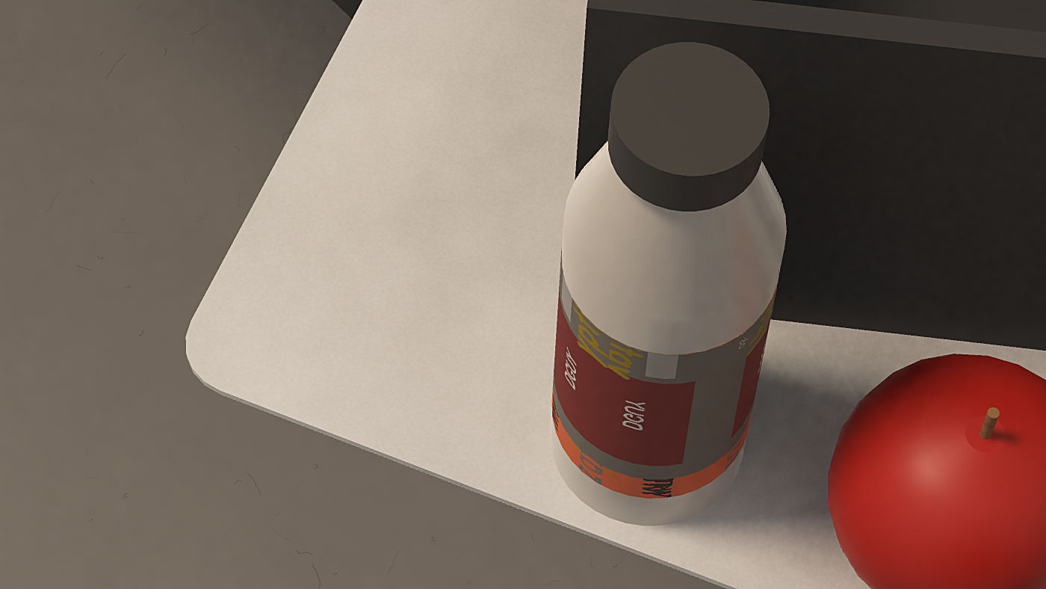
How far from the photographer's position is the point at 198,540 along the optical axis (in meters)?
1.383

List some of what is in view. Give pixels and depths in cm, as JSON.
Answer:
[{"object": "bottle", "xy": [666, 289], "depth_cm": 55.8}]

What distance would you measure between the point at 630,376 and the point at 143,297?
0.887 metres

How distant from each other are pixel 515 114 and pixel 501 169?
1.6cm

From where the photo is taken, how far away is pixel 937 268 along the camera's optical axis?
646 millimetres

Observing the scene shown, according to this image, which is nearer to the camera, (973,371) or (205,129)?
(973,371)

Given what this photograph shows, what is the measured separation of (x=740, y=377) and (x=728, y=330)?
0.093 ft

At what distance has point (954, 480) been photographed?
597 millimetres

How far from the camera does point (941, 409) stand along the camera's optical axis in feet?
1.983

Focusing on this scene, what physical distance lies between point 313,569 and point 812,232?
0.772 m

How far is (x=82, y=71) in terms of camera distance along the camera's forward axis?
151.4 cm

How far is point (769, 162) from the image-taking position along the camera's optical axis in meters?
0.615

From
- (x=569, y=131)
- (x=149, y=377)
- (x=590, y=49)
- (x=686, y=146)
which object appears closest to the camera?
(x=686, y=146)

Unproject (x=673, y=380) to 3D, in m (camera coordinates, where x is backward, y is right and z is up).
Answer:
(-0.585, 0.031, -0.018)

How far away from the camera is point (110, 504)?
4.566 ft

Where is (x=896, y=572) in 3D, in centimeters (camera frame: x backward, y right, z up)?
(-60.7, 8.0, -5.9)

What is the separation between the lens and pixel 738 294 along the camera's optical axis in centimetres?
56.3

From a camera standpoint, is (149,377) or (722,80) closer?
(722,80)
